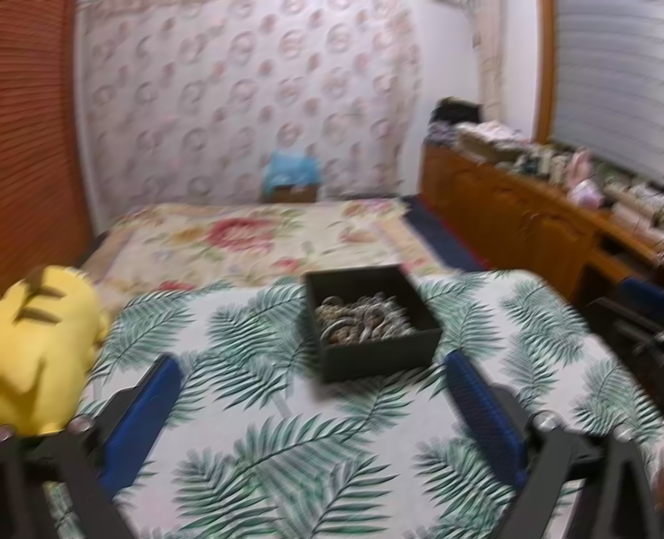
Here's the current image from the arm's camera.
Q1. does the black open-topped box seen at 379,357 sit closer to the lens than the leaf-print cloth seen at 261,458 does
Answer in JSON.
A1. {"answer": false}

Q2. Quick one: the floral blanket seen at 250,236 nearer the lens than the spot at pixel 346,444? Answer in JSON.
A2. {"answer": false}

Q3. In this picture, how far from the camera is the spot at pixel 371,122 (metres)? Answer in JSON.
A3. {"answer_m": 2.08}

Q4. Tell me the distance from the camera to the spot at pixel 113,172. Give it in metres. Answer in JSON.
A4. {"answer_m": 1.79}

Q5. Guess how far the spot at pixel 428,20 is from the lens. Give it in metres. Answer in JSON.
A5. {"answer_m": 1.78}

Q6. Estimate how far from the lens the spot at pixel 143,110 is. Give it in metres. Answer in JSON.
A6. {"answer_m": 1.66}

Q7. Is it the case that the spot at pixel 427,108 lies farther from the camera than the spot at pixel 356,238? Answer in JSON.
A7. {"answer": true}

